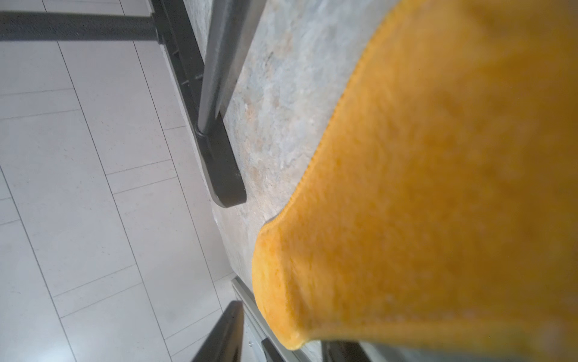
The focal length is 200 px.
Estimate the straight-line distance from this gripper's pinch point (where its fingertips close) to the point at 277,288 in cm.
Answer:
3.9

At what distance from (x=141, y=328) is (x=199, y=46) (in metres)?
0.504

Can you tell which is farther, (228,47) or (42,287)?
(42,287)

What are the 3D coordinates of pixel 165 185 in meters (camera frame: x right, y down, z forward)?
(-0.256, -0.013, 0.452)

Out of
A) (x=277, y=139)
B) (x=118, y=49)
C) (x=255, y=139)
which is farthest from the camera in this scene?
(x=118, y=49)

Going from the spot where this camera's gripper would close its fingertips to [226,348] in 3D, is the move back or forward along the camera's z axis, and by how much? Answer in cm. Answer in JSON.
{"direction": "back", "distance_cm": 2.6}

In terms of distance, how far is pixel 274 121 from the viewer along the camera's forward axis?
11.1 cm

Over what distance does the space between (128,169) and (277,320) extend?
0.443 metres

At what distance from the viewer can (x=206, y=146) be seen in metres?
0.187

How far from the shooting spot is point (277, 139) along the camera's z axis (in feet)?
0.374

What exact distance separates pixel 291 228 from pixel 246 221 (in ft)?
0.403

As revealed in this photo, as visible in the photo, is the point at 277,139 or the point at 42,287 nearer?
the point at 277,139

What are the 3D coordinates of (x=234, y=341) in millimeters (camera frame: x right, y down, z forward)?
(-17, 53, 77)

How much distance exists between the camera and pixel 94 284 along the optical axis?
15.47 inches

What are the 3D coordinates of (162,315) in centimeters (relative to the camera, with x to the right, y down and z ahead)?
(-25.6, 24.9, 44.0)

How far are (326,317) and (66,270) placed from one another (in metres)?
0.514

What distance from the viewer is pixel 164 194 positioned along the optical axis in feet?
1.477

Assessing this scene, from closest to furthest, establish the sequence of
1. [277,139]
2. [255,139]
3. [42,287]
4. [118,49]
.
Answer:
[277,139] → [255,139] → [42,287] → [118,49]

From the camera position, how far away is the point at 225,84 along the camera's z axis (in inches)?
4.91

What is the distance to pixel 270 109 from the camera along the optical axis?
0.361 ft

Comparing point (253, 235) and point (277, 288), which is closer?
point (277, 288)

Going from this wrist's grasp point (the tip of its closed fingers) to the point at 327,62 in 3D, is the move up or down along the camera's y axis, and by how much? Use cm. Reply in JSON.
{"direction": "up", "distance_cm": 9.1}

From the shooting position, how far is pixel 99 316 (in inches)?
15.53

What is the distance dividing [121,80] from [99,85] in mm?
40

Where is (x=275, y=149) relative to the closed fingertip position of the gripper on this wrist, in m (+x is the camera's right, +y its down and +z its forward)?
(-0.004, -0.074, 0.025)

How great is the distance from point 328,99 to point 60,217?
1.735 feet

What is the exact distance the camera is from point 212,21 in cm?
8.5
